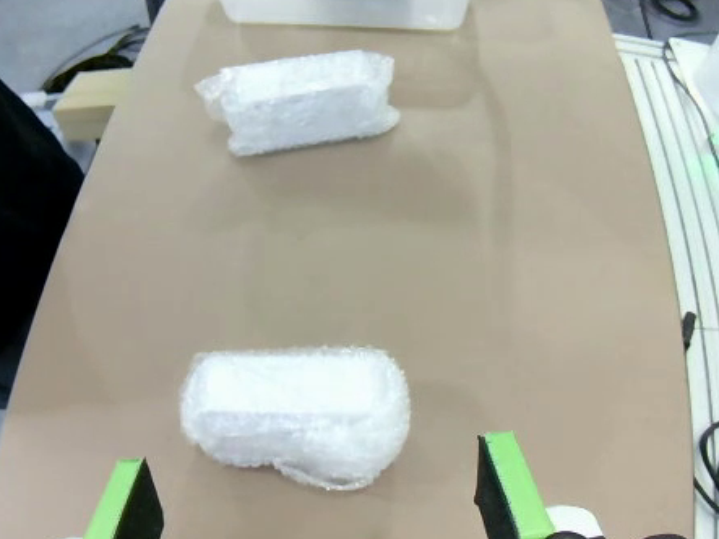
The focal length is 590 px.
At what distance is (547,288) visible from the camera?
1.665 ft

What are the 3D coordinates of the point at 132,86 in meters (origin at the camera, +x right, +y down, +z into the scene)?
(-0.266, -0.221, 0.645)

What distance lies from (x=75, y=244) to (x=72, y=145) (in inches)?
53.20

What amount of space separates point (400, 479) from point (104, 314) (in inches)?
11.74

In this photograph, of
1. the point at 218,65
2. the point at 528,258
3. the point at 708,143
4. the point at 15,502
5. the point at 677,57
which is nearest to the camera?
the point at 15,502

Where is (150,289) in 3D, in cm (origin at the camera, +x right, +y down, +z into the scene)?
(-18.9, 1.8, 51.3)

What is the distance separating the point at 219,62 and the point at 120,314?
0.330 m

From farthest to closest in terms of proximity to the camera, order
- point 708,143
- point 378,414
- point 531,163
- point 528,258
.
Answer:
point 708,143, point 531,163, point 528,258, point 378,414

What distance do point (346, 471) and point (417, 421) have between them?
0.100m

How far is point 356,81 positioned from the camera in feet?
1.722

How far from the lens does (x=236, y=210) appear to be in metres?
0.553

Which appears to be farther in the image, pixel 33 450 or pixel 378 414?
pixel 33 450

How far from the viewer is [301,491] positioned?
427 mm

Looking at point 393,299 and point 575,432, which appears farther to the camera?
point 393,299

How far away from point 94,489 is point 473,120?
19.94 inches

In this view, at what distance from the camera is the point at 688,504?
0.410 m

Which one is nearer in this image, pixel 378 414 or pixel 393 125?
pixel 378 414

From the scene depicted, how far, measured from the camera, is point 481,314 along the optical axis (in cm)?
49.7

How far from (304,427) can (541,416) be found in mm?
202

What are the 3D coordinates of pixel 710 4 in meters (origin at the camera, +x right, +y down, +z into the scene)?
(1.623, -1.221, 2.187)

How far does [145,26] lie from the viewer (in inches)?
80.80

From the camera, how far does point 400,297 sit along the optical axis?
505mm

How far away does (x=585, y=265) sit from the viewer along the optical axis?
51.8 centimetres
